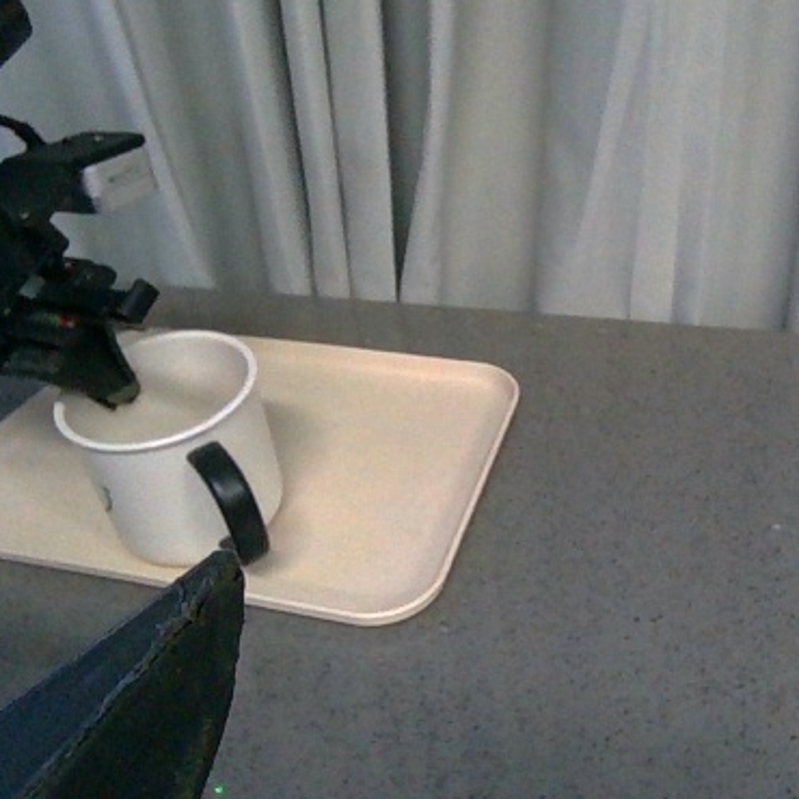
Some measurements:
### to reach the mug located at (180, 458) do the jaws go right?
No

### After a 50 centimetres push forward along its pointing axis, is the end effector still shy of the mug located at (180, 458)?
No

